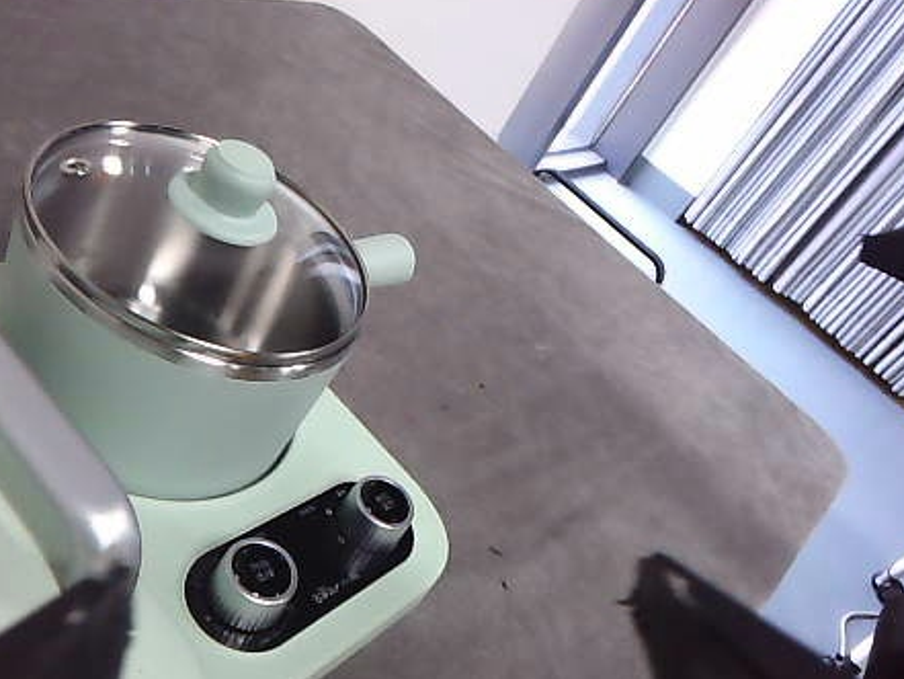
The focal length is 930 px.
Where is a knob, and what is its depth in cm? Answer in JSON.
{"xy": [255, 577], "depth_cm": 38.3}
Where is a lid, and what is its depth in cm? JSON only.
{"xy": [173, 230], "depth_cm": 39.3}
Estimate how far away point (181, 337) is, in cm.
35.0
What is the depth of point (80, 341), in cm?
36.1
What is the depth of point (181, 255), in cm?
39.0
